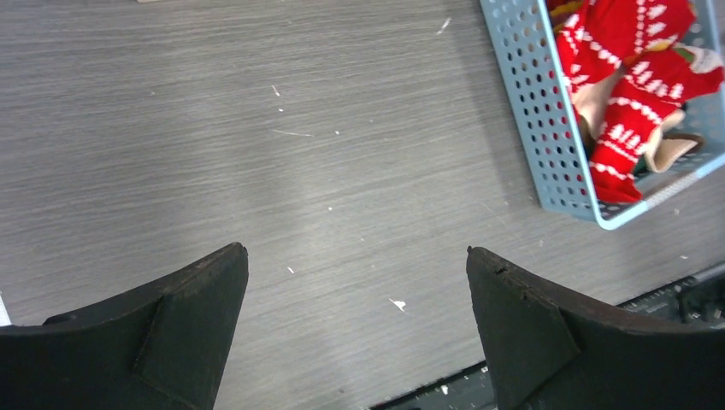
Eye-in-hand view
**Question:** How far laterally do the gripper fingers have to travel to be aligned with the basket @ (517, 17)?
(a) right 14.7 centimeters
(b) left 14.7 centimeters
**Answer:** a

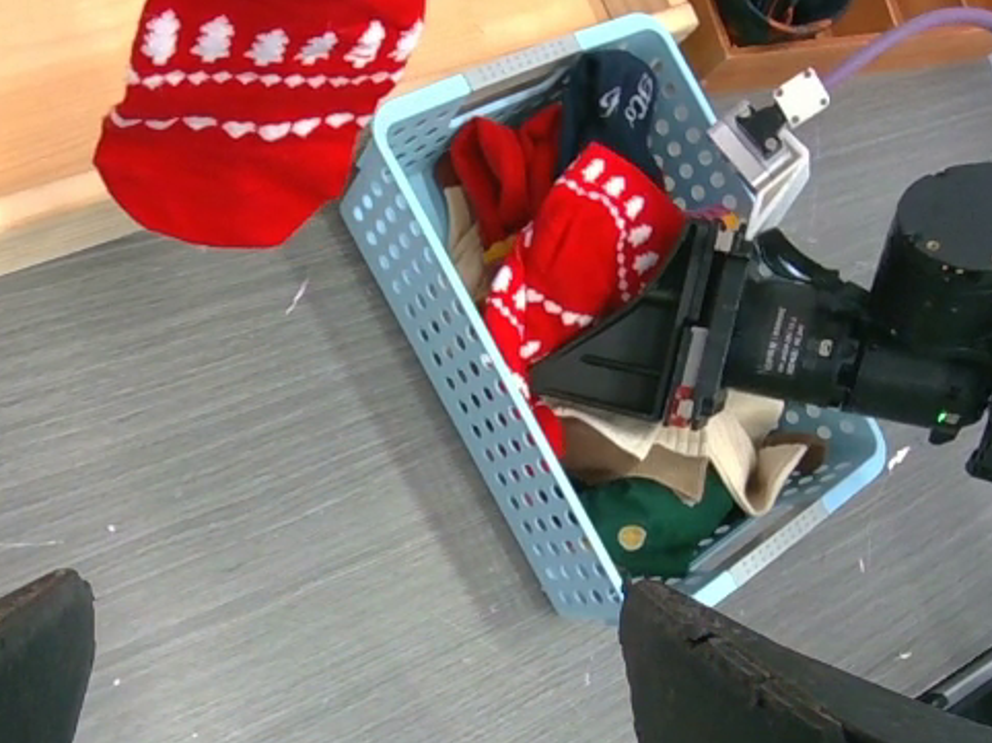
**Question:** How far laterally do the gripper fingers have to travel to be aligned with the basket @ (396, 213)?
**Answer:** Right 1.7 centimeters

